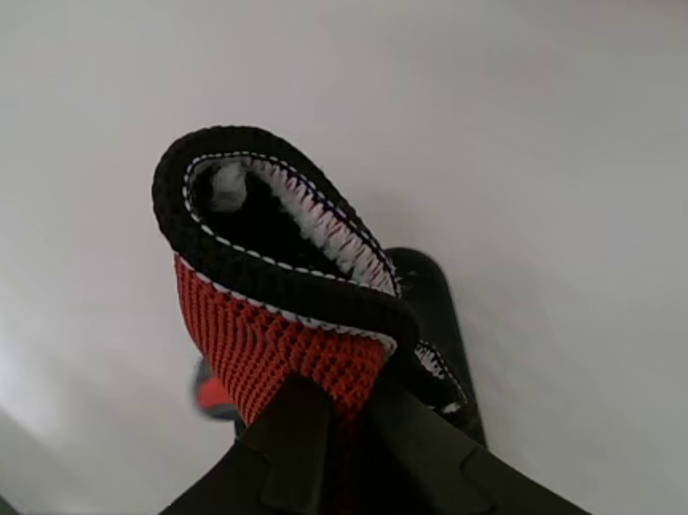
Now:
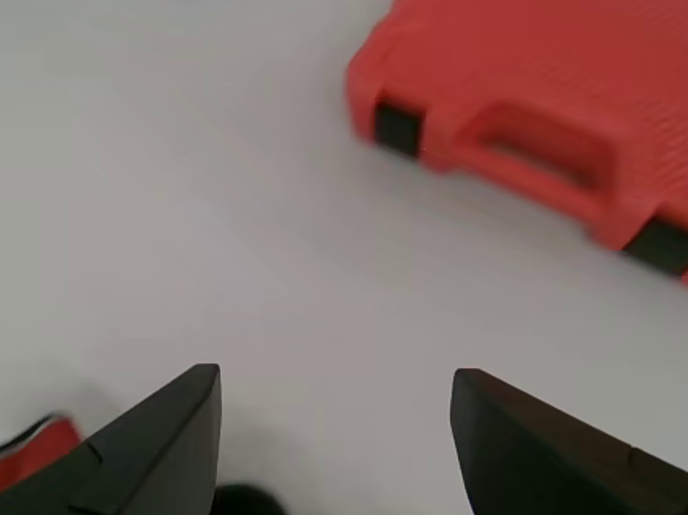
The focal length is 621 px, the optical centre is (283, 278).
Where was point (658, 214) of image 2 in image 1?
out of view
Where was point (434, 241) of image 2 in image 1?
[587, 17]
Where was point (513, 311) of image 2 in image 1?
[675, 79]
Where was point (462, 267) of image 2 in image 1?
[617, 39]
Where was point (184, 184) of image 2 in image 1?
out of view
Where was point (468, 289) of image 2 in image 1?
[624, 61]
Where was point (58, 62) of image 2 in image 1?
out of view
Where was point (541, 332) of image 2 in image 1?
out of view
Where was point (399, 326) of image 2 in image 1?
[550, 105]
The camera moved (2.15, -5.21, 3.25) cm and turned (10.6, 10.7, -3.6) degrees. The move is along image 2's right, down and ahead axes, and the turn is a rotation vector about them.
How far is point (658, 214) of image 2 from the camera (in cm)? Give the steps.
In image 1: out of view, so can't triangulate
Depth by eye ≈ 32.1 cm
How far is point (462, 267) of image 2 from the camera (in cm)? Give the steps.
In image 1: (617, 39)
Lens distortion: small
With the camera's turn undone = (617, 39) rotated by (-10.6, -10.7, 3.6) degrees = (477, 191)
Parallax in y = 191 − 267 = -76 px
Pixels from centre = 191 − 278 = -87 px
Depth = (focal length × move down − pixels from centre × move ahead) ÷ parallax = (621 × (-5.21) − (-87) × 3.25) ÷ (-76) = (-3235.41 − (-282.75)) ÷ (-76) = -2952.66 ÷ (-76) = 38.9 cm
